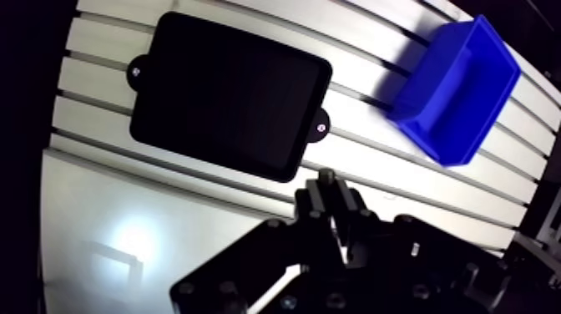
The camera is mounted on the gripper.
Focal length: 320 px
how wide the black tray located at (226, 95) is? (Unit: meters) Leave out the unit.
0.150
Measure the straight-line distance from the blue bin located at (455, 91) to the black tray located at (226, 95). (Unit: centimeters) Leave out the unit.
30.6
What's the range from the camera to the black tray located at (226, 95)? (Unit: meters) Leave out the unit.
0.343
